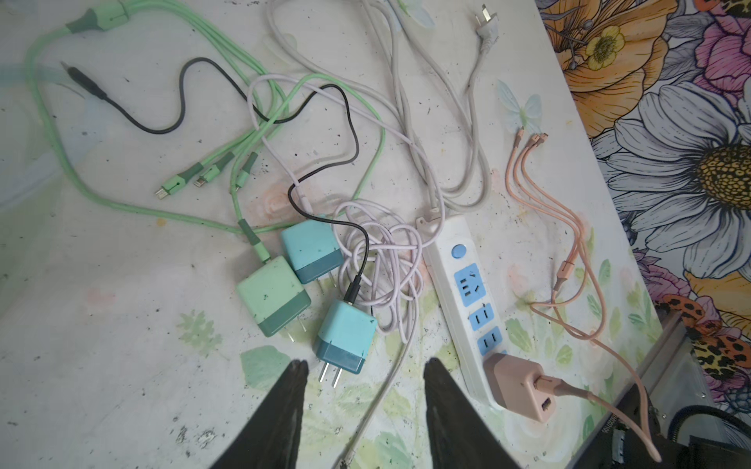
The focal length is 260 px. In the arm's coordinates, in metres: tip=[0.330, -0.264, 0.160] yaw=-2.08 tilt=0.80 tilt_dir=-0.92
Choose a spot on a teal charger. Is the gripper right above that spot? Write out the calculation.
Teal charger: pixel (314, 253)
Spot straight below the gripper: (296, 331)
Gap right in the image ≈ 0.006 m
Gap up in the image ≈ 0.059 m
Image right, in the arm's axes = (cos(yaw), sin(yaw)) = (cos(-2.08), sin(-2.08)) = (-0.487, -0.873)
Image up, in the arm's axes = (-sin(yaw), cos(yaw)) = (0.873, -0.487)
Move = gap right × image right + gap up × image up = 0.006 × (-0.487, -0.873) + 0.059 × (0.873, -0.487) = (0.049, -0.034) m
New position = tip + move = (0.330, -0.264) + (0.049, -0.034) = (0.379, -0.298) m
Distance to move = √(0.049² + (-0.034)²) = 0.060 m
Lined up (within 0.02 m)? 0.060 ≥ 0.02, so no
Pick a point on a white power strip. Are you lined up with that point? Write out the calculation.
White power strip: pixel (475, 326)
Spot straight below the gripper: (296, 331)
Gap right in the image ≈ 0.176 m
Gap up in the image ≈ -0.001 m
Image right, in the arm's axes = (cos(yaw), sin(yaw)) = (cos(-2.08), sin(-2.08)) = (-0.487, -0.873)
Image up, in the arm's axes = (-sin(yaw), cos(yaw)) = (0.873, -0.487)
Move = gap right × image right + gap up × image up = 0.176 × (-0.487, -0.873) + (-0.001) × (0.873, -0.487) = (-0.087, -0.153) m
New position = tip + move = (0.330, -0.264) + (-0.087, -0.153) = (0.243, -0.417) m
Distance to move = √((-0.087)² + (-0.153)²) = 0.176 m
Lined up (within 0.02 m)? 0.176 ≥ 0.02, so no
